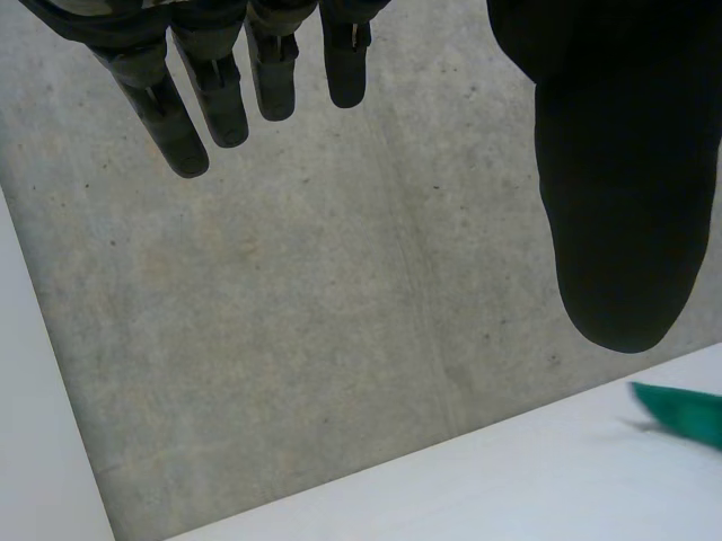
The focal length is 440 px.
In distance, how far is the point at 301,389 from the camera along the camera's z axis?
0.723 meters

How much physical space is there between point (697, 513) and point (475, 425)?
345 millimetres

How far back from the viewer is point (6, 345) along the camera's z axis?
1.853 feet

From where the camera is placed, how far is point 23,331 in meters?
0.606

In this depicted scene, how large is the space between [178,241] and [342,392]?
1.170 ft

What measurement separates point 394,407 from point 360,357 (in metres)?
0.104

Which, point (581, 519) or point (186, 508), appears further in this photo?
point (186, 508)

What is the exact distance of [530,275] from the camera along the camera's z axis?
78.4 centimetres

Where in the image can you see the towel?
(683, 413)

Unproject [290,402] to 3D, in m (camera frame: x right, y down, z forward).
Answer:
(-0.117, 0.210, 0.721)

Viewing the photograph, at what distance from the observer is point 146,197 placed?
677mm

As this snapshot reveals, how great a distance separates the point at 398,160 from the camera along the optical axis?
29.13 inches

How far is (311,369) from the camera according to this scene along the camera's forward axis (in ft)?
2.380

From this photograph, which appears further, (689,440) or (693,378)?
(693,378)

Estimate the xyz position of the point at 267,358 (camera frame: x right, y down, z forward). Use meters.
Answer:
(-0.152, 0.137, 0.714)

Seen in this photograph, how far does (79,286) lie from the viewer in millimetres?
666

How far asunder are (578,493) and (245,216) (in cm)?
60.2
